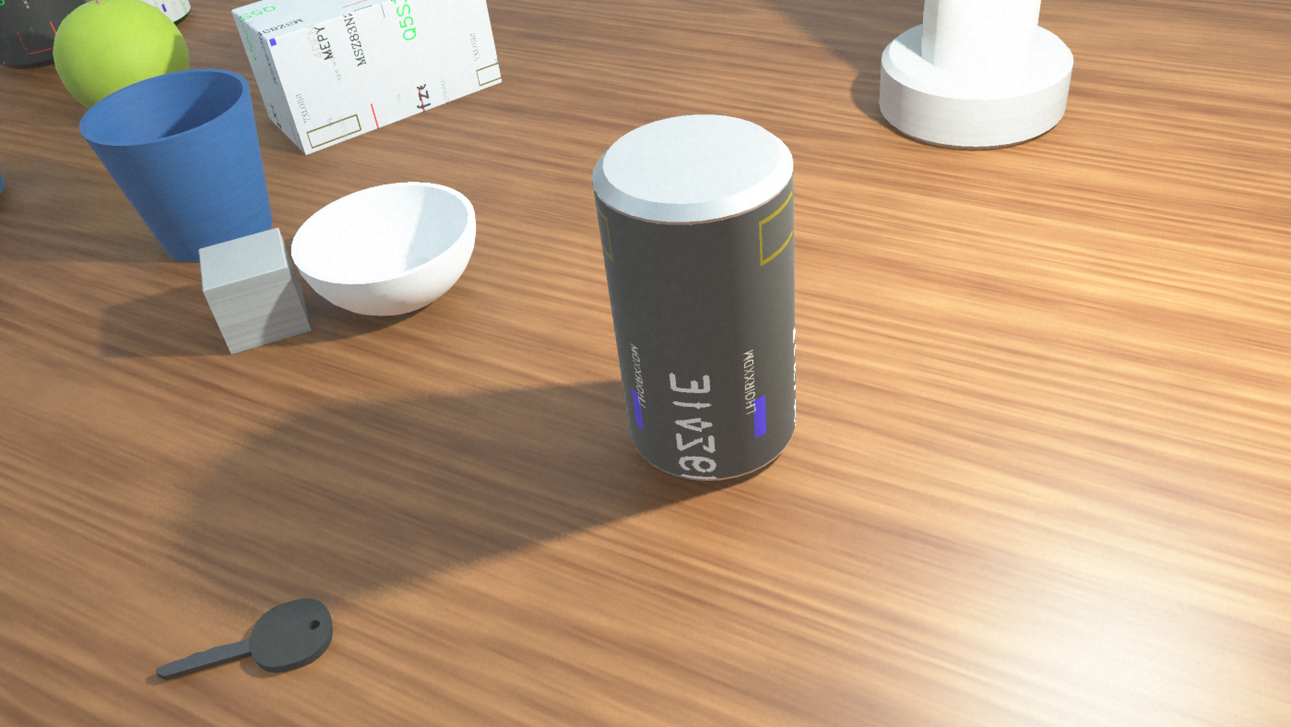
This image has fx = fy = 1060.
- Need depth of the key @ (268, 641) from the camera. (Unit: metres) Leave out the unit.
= 0.360
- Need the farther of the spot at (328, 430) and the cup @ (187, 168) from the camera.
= cup @ (187, 168)
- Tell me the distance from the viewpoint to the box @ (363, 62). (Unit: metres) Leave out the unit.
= 0.630
